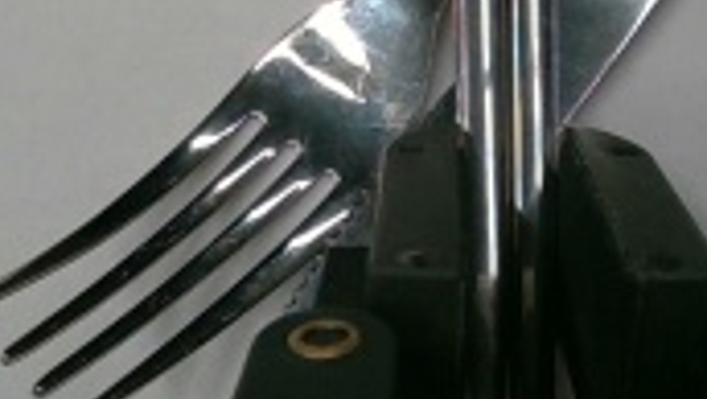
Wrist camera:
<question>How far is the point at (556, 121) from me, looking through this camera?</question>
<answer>0.093 m</answer>
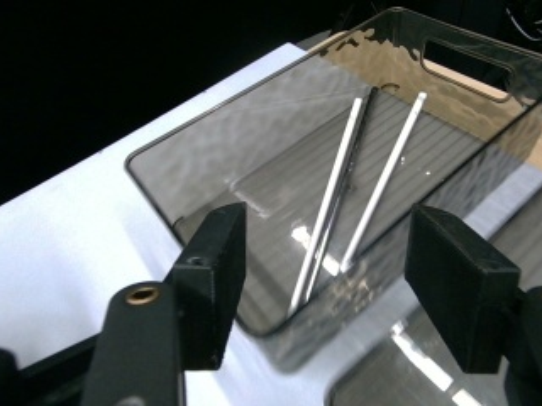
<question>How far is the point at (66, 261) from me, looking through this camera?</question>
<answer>0.300 m</answer>
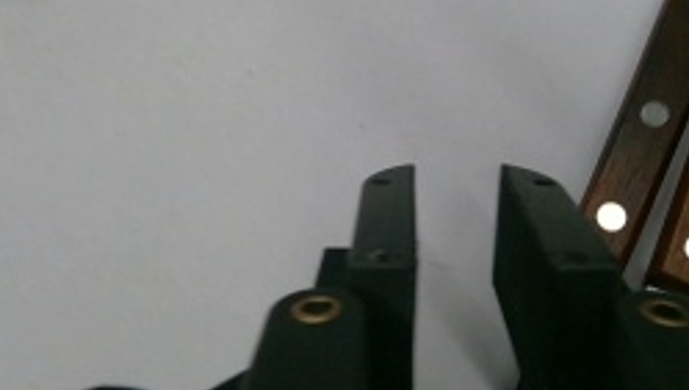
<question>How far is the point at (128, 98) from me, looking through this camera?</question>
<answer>0.166 m</answer>
